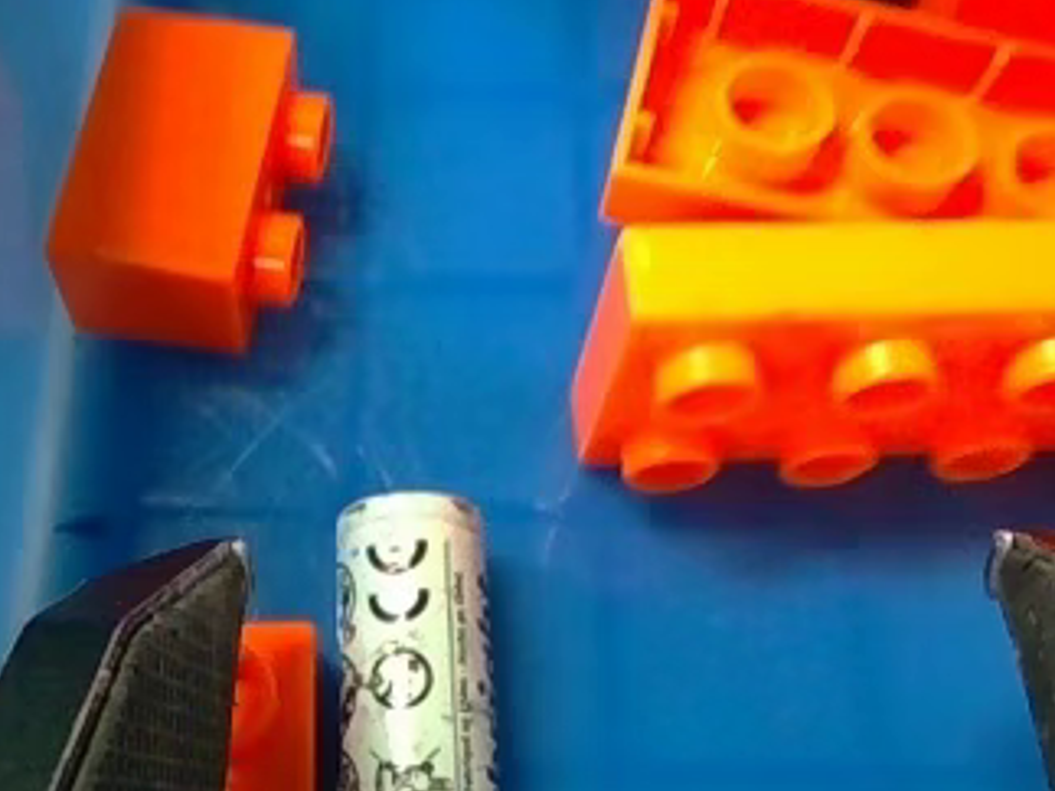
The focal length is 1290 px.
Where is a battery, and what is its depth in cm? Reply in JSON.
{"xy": [419, 779], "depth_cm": 10.9}
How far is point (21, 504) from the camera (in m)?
0.124
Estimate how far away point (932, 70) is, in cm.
14.0
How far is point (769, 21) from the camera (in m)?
0.141
